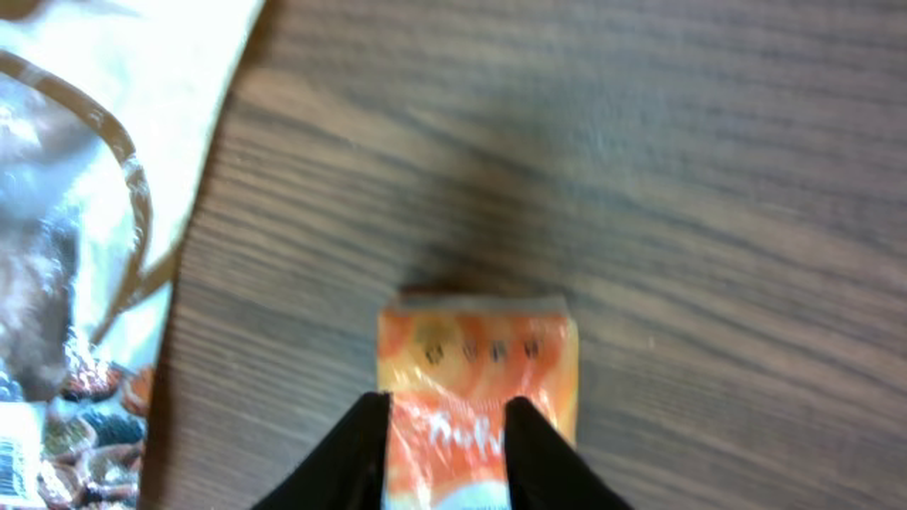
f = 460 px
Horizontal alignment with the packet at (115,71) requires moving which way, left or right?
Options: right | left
left
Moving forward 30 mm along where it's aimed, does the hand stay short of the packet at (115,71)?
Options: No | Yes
Yes
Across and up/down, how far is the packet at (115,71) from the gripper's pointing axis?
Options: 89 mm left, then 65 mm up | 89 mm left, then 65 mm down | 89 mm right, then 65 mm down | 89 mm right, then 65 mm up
89 mm left, then 65 mm up
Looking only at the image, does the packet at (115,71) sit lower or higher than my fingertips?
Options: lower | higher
higher
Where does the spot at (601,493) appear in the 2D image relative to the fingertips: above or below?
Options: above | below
below
